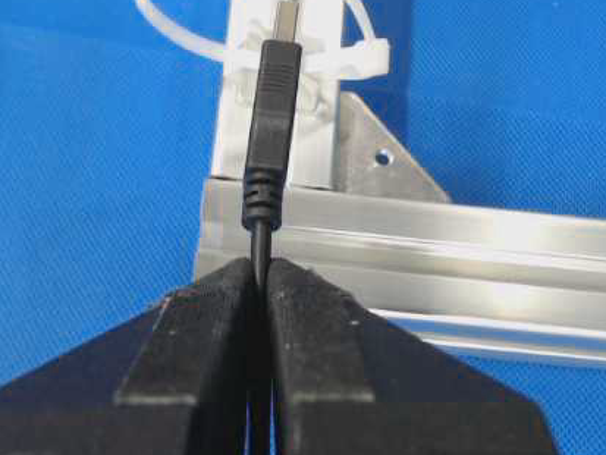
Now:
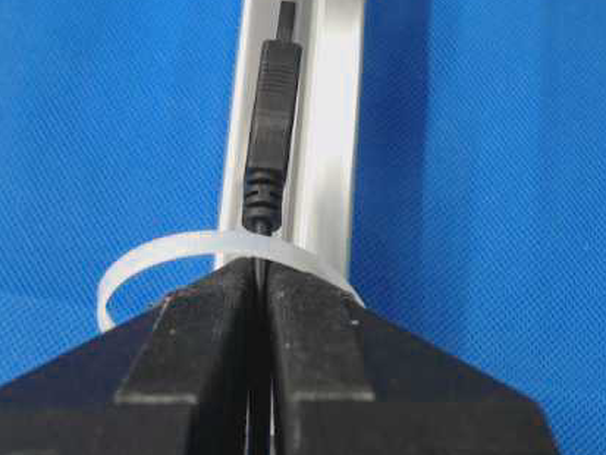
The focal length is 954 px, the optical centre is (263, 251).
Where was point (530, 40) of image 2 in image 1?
out of view
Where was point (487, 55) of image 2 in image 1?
out of view
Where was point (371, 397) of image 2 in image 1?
on the gripper
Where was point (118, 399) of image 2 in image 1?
on the gripper
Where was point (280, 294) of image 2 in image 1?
on the gripper
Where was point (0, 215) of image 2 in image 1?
out of view
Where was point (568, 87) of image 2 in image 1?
out of view
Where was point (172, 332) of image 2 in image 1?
on the gripper
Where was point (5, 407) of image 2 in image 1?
on the gripper
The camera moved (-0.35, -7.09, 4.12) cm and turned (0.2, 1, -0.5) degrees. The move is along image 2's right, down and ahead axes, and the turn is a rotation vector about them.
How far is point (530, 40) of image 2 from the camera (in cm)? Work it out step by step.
In image 1: out of view, so can't triangulate
Depth by eye ≈ 26.9 cm
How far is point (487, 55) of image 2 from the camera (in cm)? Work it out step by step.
In image 1: out of view, so can't triangulate
Depth by eye ≈ 26.6 cm
